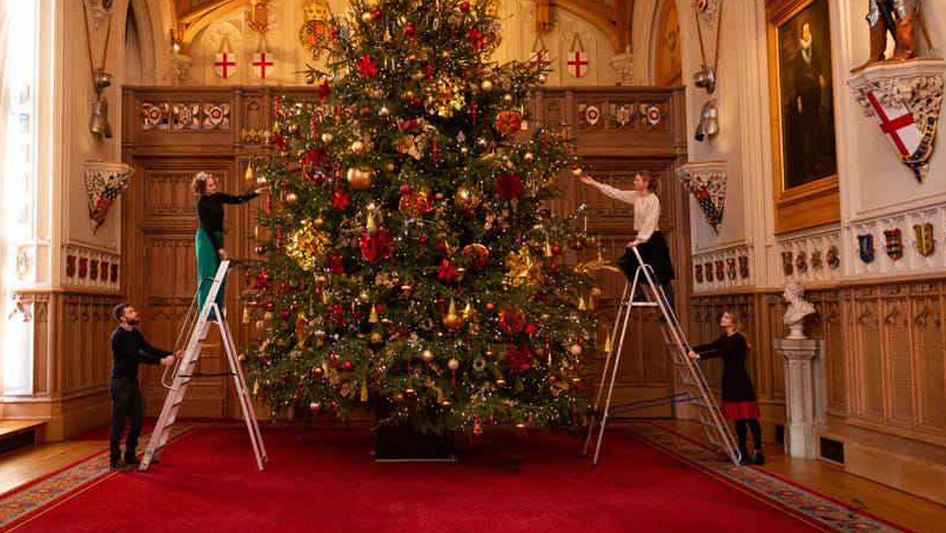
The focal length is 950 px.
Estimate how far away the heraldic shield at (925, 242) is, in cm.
684.0
